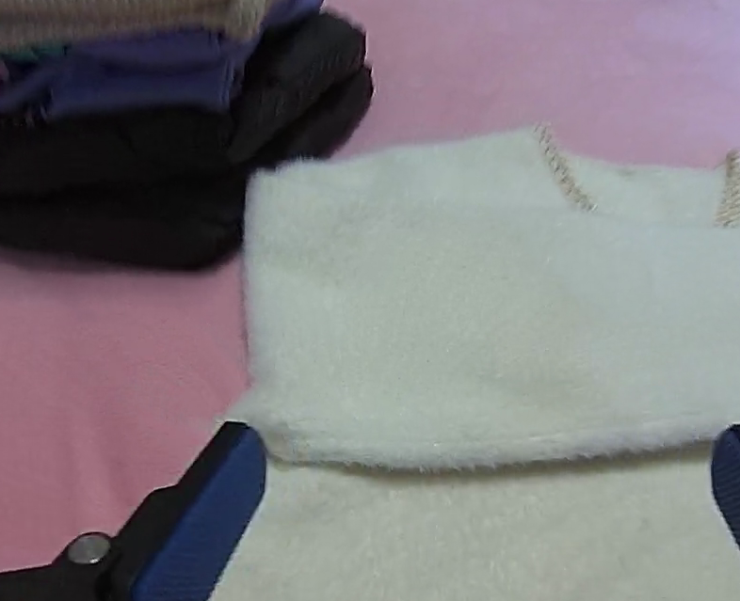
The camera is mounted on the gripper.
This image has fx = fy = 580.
At which pixel can you see the cream sweater, and how far away, in millimetres?

x=561, y=321, 298 millimeters

is point x=319, y=493 further away than 500 millimeters from cam
(yes/no)

no

Say whether point x=159, y=575 is located less than 200 millimeters from the camera that shot this. (yes/no)

yes

